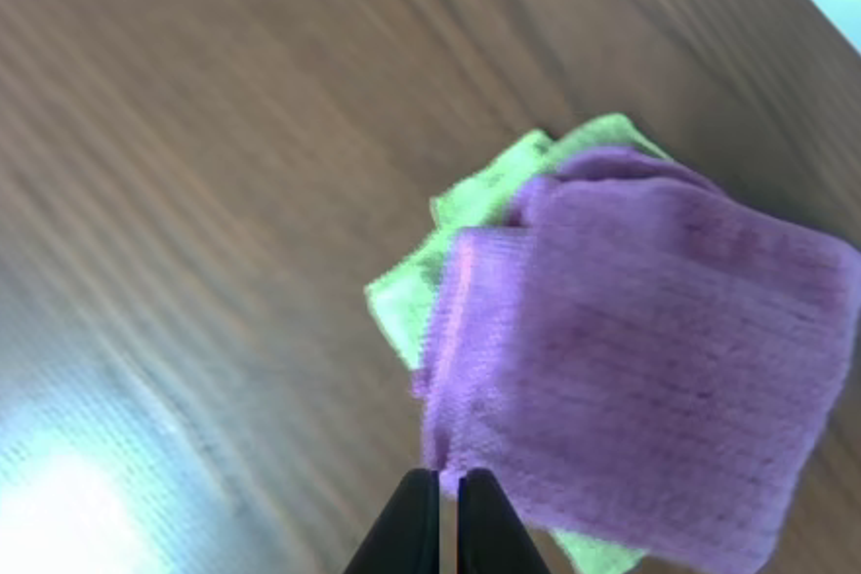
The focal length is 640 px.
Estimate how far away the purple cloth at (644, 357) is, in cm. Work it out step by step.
Real size ≈ 14.0 cm
Opposite edges: (442, 290), (824, 417)
Size in pixels = √((824 - 442)² + (417 - 290)²) = 403 px
Depth = focal length · real size / size in pixels = 640 · 14.0 / 403 = 22.2 cm
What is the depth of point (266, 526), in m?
0.252
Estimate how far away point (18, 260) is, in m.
0.250
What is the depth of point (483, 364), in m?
0.195
